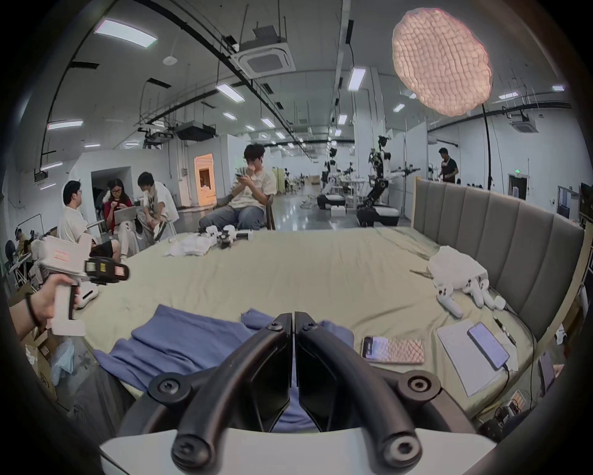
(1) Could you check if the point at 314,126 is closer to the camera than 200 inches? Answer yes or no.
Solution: no
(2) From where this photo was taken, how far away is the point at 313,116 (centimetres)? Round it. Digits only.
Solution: 680
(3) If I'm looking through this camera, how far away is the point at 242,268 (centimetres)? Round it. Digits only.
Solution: 73
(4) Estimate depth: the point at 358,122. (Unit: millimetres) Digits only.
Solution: 5088
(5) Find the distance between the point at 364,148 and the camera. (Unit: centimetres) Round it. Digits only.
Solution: 527
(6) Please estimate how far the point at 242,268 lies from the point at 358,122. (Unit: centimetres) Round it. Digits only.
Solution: 650
